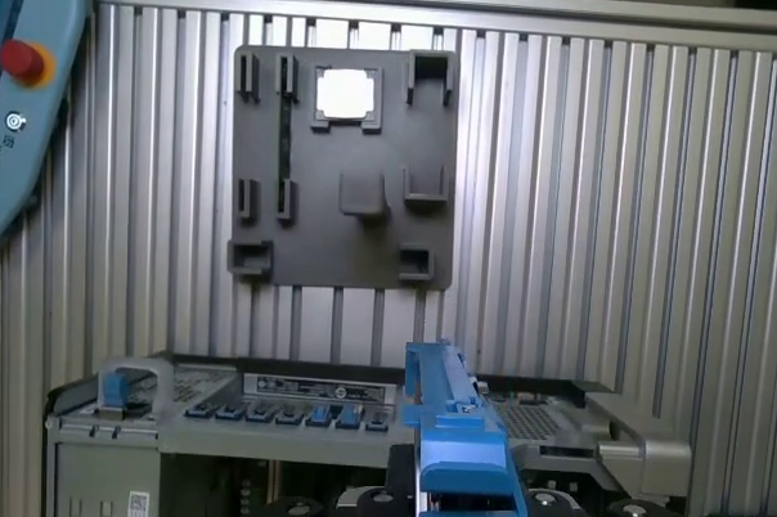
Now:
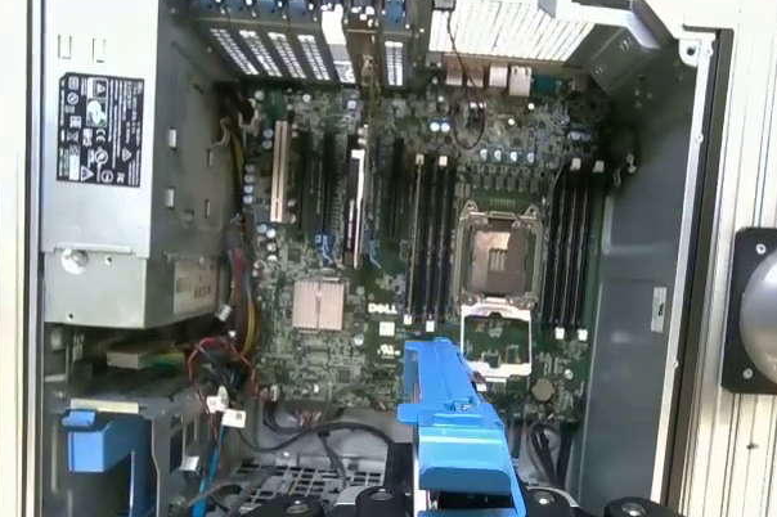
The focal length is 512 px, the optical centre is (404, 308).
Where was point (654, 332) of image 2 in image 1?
out of view
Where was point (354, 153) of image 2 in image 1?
hidden
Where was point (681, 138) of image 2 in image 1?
out of view
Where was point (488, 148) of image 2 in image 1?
hidden
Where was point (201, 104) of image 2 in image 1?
[196, 483]
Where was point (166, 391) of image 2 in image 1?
out of view
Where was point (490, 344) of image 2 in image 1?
out of view
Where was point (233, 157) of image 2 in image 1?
[228, 477]
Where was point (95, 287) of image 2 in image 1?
out of view
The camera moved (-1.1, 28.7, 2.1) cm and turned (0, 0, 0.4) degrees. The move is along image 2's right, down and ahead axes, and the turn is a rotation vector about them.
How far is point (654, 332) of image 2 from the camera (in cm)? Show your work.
Match in image 1: out of view, so can't triangulate
Estimated depth ≈ 36.2 cm
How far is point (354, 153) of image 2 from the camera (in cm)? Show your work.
Match in image 1: hidden, so can't triangulate
Estimated depth ≈ 39.3 cm
